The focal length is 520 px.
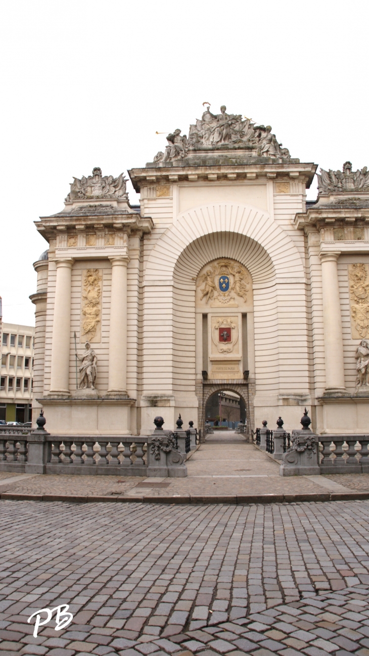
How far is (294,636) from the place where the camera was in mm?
4258

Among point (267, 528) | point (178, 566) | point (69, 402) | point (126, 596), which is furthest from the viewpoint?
point (69, 402)

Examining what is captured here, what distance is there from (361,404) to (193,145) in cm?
1780

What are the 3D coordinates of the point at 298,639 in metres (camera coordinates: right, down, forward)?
(0.92, 2.51, 4.21)

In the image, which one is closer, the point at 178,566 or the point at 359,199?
the point at 178,566

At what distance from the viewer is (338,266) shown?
2872cm

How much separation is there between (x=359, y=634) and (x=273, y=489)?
7813 mm

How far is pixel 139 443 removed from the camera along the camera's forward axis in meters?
16.1

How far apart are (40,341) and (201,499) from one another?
22.7 meters

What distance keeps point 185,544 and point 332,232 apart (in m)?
23.8

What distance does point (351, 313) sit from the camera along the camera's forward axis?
28156mm

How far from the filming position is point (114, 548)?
23.2 feet

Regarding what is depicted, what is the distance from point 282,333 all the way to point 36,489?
18986 millimetres

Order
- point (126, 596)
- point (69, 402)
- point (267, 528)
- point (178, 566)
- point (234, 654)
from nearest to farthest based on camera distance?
point (234, 654)
point (126, 596)
point (178, 566)
point (267, 528)
point (69, 402)

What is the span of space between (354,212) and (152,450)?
18903 mm

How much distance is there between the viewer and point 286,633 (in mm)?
4332

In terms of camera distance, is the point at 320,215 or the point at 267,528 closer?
the point at 267,528

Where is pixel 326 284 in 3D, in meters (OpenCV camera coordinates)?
(7.62, -2.34, 27.91)

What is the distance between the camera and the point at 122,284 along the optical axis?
28312mm

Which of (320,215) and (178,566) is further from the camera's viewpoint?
(320,215)

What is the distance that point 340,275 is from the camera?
28.6 meters

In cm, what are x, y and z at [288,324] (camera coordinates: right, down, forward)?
(573, -21, 2877)

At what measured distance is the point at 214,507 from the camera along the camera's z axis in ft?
34.9
